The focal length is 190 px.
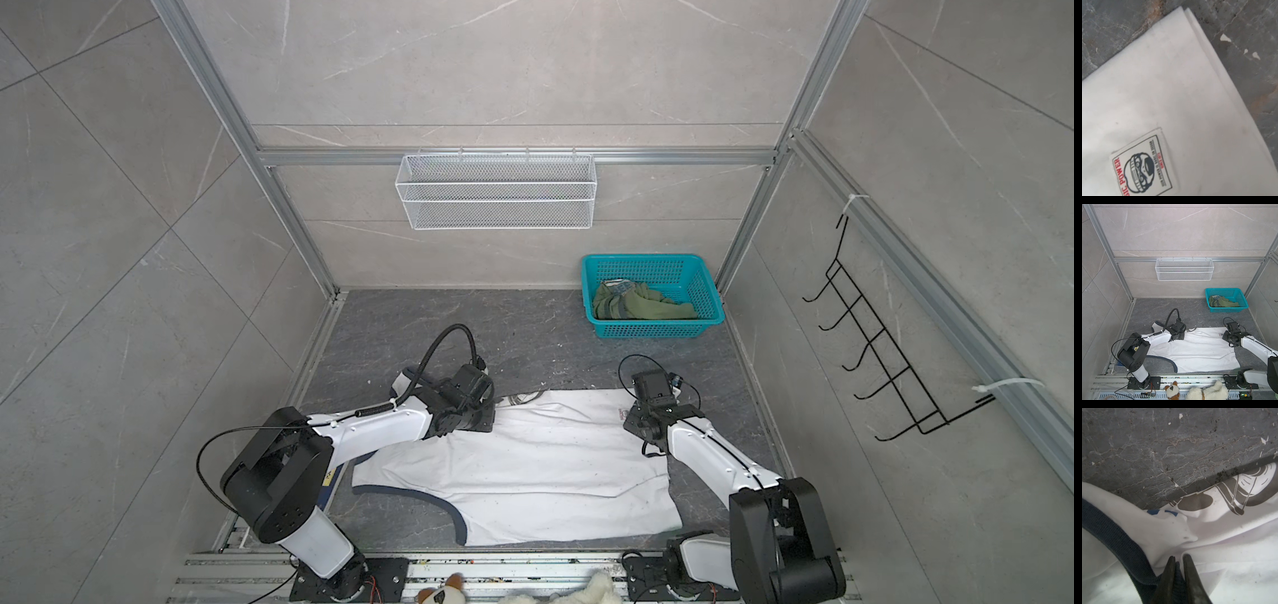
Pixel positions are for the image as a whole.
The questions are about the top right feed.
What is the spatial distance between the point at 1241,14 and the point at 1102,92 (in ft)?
0.375

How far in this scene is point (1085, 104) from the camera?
0.158m

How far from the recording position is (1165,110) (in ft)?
0.451

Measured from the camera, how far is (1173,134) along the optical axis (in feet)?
0.439

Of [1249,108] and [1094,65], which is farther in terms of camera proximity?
[1094,65]

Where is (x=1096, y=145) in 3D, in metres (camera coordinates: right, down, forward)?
(-0.058, 0.032, 0.148)

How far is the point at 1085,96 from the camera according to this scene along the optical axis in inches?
6.26

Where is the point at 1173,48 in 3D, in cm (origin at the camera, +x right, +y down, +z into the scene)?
(-0.4, -3.3, 14.2)

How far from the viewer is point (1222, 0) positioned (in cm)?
13.5

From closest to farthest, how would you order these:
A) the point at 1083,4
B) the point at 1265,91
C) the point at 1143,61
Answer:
the point at 1265,91 < the point at 1143,61 < the point at 1083,4

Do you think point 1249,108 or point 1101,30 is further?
point 1101,30

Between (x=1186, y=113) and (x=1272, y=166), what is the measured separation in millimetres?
68

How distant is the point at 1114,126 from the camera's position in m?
0.146

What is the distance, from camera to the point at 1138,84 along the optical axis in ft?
0.480

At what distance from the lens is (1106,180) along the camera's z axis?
13.8 centimetres

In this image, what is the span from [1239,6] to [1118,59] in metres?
0.095

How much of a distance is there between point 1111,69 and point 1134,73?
1.9 centimetres

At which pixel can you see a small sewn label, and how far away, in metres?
(1144, 173), 0.132 metres
